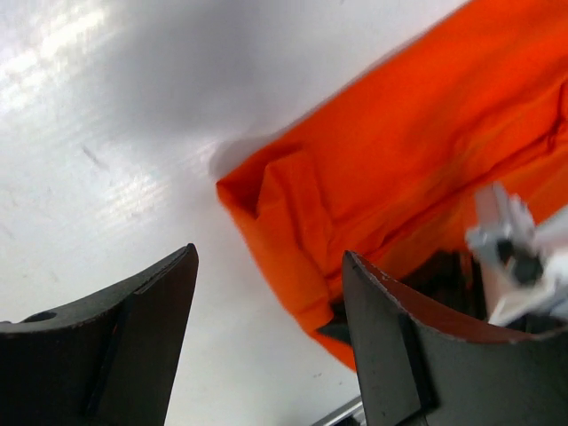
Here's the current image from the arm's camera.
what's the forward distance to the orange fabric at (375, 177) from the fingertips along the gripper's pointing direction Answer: 10.1 cm.
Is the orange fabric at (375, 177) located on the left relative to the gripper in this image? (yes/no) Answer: No.
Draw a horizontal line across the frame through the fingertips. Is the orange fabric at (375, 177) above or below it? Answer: Above.
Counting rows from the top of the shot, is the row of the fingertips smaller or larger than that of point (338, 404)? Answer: Smaller.
